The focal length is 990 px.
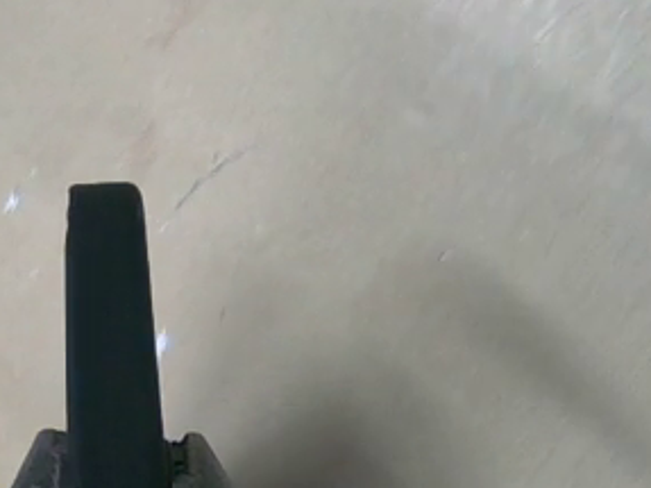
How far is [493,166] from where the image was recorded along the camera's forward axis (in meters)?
0.20

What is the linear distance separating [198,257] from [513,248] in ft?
0.26

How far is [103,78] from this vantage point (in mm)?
259

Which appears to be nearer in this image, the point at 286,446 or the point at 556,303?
the point at 556,303

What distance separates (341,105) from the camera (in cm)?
21.6

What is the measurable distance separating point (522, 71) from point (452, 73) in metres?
0.01

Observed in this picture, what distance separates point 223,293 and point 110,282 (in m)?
0.10

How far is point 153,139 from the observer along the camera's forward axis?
0.25 meters

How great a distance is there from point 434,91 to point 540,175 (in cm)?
2.8

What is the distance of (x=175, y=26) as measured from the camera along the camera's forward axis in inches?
9.58

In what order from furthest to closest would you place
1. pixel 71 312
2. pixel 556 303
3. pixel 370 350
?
pixel 370 350
pixel 556 303
pixel 71 312

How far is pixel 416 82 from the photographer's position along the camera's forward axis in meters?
0.21

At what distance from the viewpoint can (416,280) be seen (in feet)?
0.67

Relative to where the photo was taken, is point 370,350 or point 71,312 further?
point 370,350

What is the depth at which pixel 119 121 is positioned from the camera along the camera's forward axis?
0.26 metres

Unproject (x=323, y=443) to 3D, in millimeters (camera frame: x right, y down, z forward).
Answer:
(-1, 44, 218)

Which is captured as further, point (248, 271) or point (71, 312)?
point (248, 271)

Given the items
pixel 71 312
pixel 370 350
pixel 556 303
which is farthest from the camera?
pixel 370 350

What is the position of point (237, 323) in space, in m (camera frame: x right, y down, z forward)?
(-0.021, 0.019, 0.232)

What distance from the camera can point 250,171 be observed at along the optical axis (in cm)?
23.0

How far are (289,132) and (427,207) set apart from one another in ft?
0.13

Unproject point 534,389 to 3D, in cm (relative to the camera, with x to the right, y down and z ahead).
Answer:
(3.8, 2.7, 19.2)

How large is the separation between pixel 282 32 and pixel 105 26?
0.191 feet
